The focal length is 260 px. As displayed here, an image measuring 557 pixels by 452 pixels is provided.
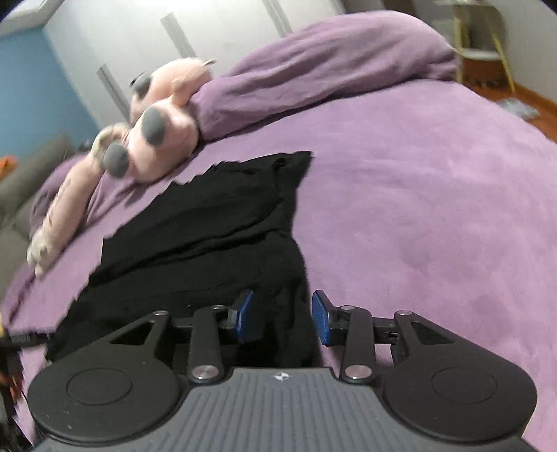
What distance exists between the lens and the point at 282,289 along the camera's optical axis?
0.191 metres

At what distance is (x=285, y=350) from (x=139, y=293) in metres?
0.241

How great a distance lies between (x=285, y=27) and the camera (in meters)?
1.581

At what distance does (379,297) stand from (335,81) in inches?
19.21

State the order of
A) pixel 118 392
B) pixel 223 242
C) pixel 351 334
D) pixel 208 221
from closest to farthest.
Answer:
pixel 118 392 → pixel 351 334 → pixel 223 242 → pixel 208 221

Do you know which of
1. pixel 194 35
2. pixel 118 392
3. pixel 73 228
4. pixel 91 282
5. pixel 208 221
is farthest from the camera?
pixel 194 35

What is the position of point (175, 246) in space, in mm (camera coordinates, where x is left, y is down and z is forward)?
(142, 16, 326)

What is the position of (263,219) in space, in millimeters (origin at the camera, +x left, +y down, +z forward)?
(20, -17, 286)

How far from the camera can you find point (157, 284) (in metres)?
0.291

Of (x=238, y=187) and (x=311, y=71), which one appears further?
(x=311, y=71)

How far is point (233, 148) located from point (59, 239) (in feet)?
2.444

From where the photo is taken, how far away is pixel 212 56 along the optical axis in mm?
1729

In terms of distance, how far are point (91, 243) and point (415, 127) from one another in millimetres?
819

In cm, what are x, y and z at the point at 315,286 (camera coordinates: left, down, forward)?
(-2.6, 4.0, 19.8)

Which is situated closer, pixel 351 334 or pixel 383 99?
pixel 351 334

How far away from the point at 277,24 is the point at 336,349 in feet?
7.367

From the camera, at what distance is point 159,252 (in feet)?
1.095

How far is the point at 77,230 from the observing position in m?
0.772

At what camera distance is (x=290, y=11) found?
58.19 inches

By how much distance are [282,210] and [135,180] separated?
0.639 m

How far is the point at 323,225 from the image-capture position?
248 mm

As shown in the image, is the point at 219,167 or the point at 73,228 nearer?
the point at 219,167

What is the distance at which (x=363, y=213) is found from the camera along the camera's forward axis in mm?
235
